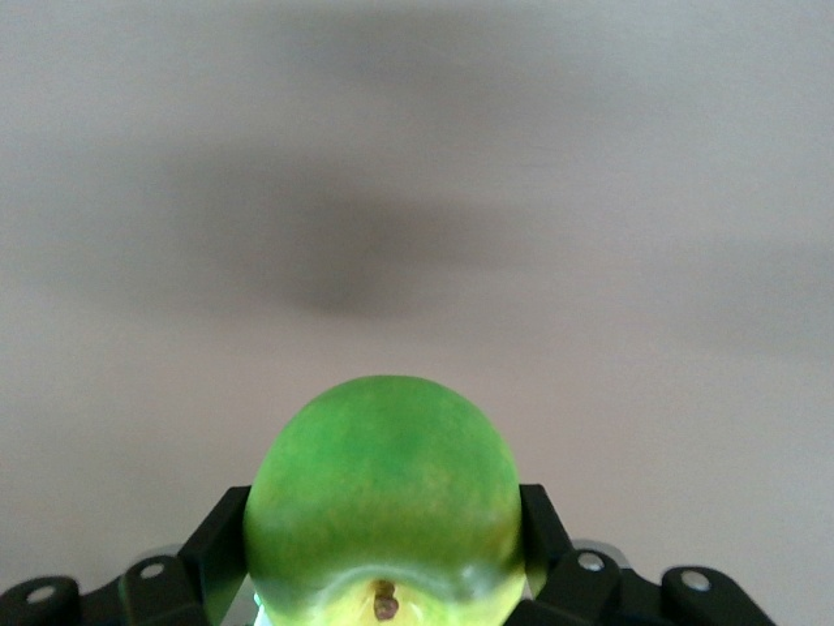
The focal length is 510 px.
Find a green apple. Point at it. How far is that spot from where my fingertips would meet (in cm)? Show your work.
Where the fingertips would meet: at (386, 498), depth ≈ 16.4 cm
Green apple: at (383, 514), depth ≈ 11.5 cm
Forward = object depth - fingertip depth = 11.5 - 16.4 = -4.9 cm
Right of the fingertips ≈ 0.3 cm
Down from the fingertips ≈ -1.4 cm
Straight-line distance = sqrt(forward^2 + right^2 + down^2) = sqrt((-4.9)^2 + 0.3^2 + (-1.4)^2) = 5.1 cm
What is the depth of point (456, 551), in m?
0.116
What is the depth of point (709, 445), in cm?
40.7
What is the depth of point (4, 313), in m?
0.439
